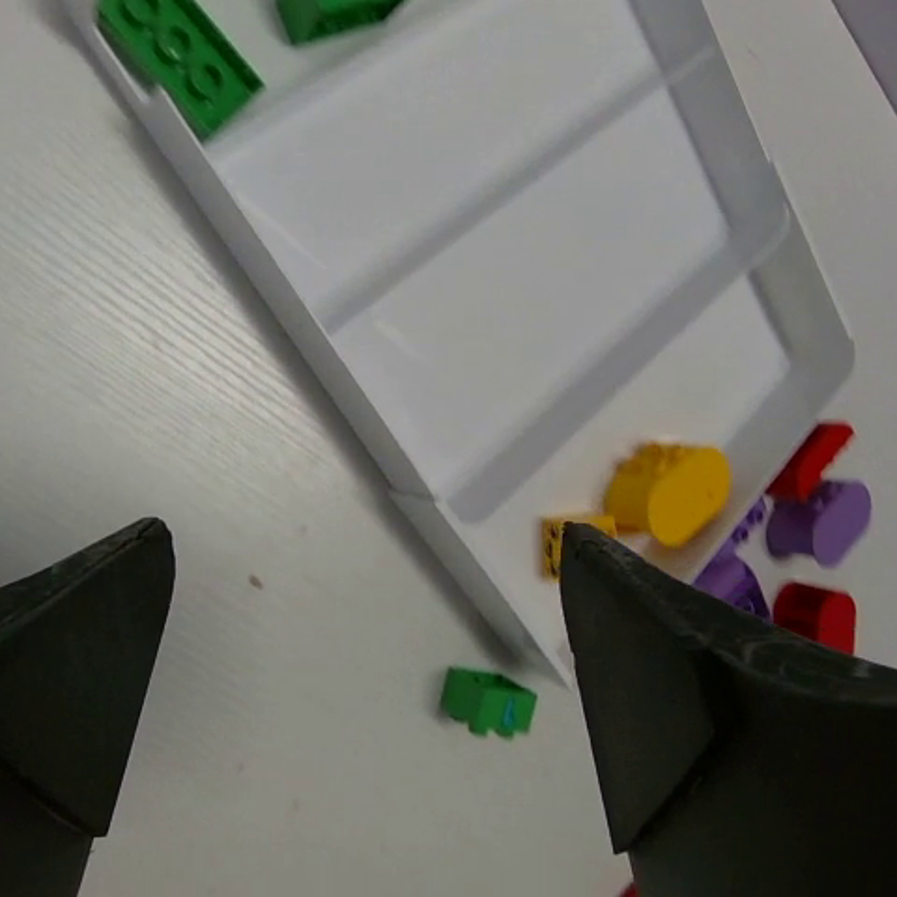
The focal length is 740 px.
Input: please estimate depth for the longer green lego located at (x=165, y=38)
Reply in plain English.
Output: In this image, the depth of the longer green lego located at (x=165, y=38) is roughly 26.9 centimeters.
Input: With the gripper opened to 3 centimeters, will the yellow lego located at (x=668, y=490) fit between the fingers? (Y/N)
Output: N
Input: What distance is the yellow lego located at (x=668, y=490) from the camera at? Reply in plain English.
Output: From the lens, the yellow lego located at (x=668, y=490) is about 37.2 centimeters away.
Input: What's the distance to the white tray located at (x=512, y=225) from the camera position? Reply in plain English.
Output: In this image, the depth of the white tray located at (x=512, y=225) is roughly 35.5 centimeters.
